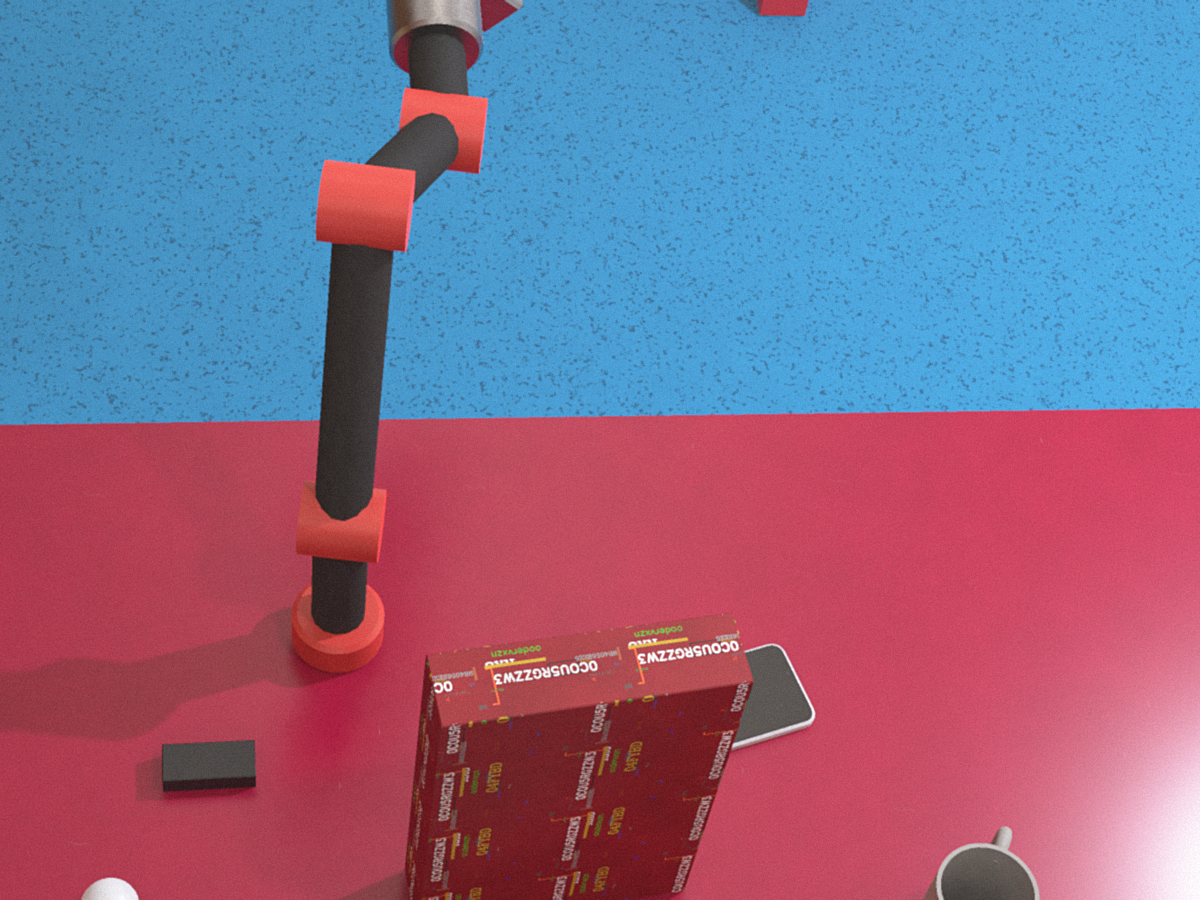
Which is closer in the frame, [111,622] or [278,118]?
[111,622]

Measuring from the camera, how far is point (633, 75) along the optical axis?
301.8cm

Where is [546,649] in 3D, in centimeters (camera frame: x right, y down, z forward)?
(-3.3, 12.2, 136.9)

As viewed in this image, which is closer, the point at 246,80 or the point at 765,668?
the point at 765,668

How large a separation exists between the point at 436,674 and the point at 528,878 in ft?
0.812

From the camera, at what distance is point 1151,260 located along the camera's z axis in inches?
115.18

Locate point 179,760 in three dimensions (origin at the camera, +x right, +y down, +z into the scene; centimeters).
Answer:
(-30.1, 22.3, 160.9)

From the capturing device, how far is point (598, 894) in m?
1.583

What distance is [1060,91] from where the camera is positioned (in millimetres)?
3094

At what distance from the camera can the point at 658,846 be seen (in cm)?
153.9

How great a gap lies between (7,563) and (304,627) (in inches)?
9.46

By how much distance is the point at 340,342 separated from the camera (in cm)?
147.1

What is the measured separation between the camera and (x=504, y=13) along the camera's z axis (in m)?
1.659

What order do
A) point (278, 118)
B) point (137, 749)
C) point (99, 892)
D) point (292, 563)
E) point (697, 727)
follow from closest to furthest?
point (697, 727)
point (99, 892)
point (137, 749)
point (292, 563)
point (278, 118)

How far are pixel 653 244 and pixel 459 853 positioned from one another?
147.4 cm

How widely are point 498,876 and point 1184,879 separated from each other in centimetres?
52.3

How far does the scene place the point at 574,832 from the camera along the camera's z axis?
58.67 inches
